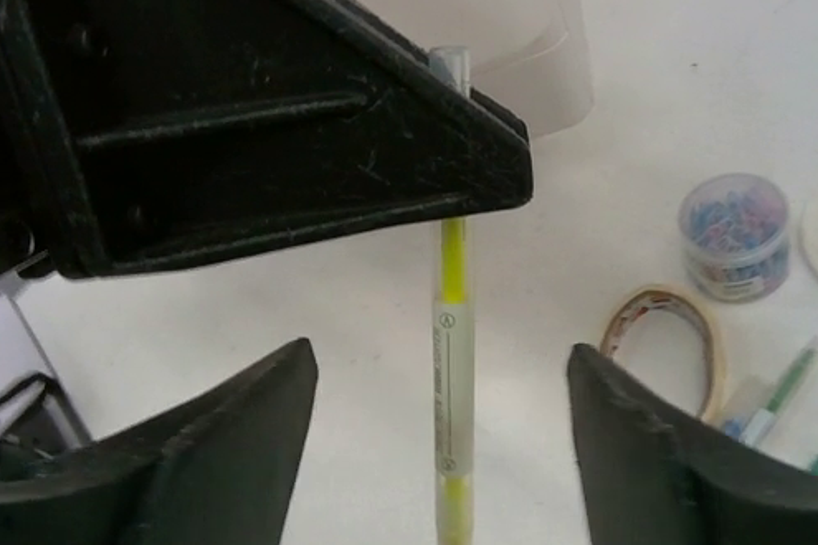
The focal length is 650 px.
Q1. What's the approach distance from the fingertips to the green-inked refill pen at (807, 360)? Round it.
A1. 4 in.

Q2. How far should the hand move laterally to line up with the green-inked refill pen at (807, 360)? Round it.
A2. 8 in to the right.

